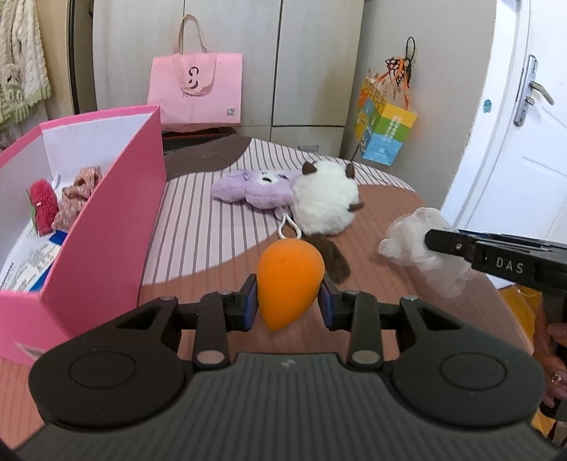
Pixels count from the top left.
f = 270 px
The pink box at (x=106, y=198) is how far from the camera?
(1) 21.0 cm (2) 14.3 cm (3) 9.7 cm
(2) 14.3 cm
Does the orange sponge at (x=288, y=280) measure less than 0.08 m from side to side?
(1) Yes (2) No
(1) Yes
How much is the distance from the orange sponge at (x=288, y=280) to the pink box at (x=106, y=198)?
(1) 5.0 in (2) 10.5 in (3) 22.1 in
(1) 5.0 in
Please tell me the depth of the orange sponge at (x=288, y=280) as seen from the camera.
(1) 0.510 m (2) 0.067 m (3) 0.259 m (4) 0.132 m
(4) 0.132 m
